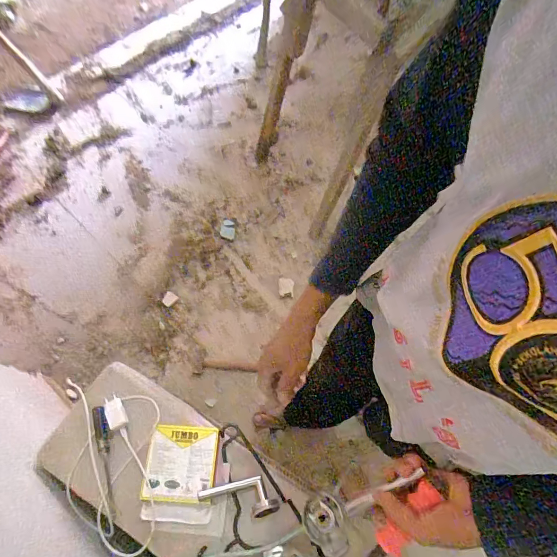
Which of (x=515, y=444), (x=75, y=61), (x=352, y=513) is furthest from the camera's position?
(x=75, y=61)

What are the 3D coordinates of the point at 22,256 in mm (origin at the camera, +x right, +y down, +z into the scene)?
(-1023, -80, 1451)

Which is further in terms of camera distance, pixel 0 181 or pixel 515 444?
pixel 0 181

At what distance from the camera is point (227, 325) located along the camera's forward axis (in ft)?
4.374

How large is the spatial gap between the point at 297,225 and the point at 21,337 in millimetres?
1107

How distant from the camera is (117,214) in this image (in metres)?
1.547

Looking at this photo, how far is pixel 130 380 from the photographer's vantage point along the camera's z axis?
2.534 ft

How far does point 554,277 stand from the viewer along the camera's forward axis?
8.18 inches

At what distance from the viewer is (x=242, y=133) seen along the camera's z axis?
1.591 m

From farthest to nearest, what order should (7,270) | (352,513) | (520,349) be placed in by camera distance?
(7,270) → (352,513) → (520,349)

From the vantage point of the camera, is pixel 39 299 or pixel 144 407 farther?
pixel 39 299

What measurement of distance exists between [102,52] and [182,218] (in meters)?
1.022

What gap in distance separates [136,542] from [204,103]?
1603 millimetres

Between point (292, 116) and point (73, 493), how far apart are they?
1.429 metres

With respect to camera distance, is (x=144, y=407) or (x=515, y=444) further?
(x=144, y=407)

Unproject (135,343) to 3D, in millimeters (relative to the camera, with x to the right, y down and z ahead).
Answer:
(-516, 237, 1287)

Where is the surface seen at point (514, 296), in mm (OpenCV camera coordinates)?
(153, 13, 236)

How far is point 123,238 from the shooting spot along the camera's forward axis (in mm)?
1504

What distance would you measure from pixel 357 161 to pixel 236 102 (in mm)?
723

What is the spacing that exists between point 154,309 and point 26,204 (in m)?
0.724

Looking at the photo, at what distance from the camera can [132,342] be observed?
1.286 m

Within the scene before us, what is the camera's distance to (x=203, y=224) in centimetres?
148.8

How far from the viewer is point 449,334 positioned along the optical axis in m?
0.290
